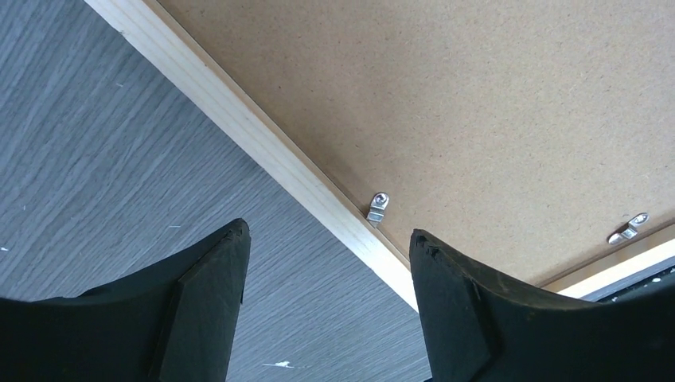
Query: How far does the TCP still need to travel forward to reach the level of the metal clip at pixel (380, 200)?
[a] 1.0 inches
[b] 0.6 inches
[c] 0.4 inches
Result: a
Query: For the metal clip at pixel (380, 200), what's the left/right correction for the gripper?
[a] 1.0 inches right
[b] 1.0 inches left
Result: a
